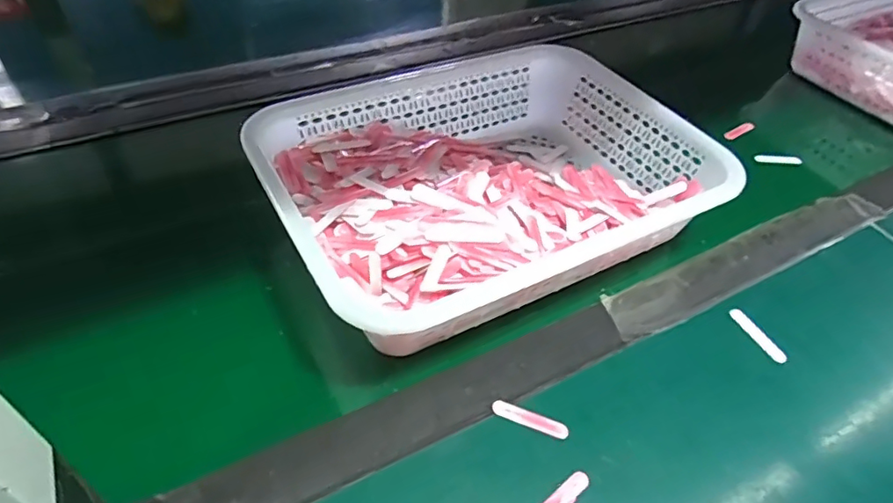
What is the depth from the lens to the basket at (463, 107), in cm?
48.4
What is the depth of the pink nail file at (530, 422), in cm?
36.6
